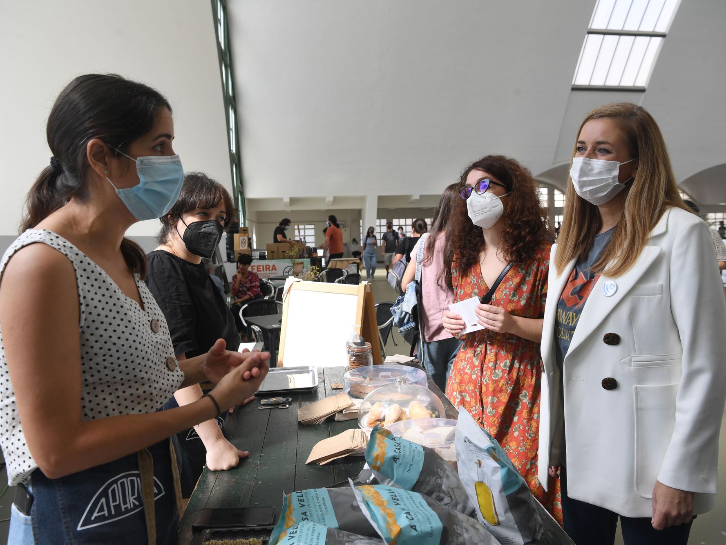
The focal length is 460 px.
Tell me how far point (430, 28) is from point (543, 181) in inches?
292

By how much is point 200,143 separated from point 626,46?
11925 mm

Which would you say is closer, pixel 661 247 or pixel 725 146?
pixel 661 247

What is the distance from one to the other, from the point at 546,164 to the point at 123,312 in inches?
597

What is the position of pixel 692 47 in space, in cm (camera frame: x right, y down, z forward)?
(911, -622, 1250)

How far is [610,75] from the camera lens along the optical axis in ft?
43.9

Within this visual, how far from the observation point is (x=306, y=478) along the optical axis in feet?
3.70

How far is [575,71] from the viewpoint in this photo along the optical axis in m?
13.3

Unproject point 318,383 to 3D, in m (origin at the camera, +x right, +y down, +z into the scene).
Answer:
(-0.18, 0.46, 1.89)

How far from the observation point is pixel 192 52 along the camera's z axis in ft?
27.2

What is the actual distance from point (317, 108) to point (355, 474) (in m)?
12.5

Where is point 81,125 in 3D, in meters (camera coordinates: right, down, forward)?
(-0.53, -0.28, 0.87)

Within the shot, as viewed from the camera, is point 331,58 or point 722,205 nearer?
point 331,58

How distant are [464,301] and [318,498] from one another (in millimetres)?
1211

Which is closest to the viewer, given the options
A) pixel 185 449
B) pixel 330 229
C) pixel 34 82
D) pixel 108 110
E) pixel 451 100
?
pixel 108 110

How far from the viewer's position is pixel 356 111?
41.5ft

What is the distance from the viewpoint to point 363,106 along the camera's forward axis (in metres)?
12.6

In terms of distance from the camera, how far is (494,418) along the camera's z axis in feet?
5.76

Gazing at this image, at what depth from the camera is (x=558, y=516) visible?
160 centimetres

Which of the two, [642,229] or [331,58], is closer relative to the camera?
[642,229]

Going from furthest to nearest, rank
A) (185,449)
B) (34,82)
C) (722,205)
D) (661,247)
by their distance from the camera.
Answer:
1. (722,205)
2. (34,82)
3. (185,449)
4. (661,247)

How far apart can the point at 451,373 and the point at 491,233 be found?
25.4 inches

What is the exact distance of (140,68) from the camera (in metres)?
7.57
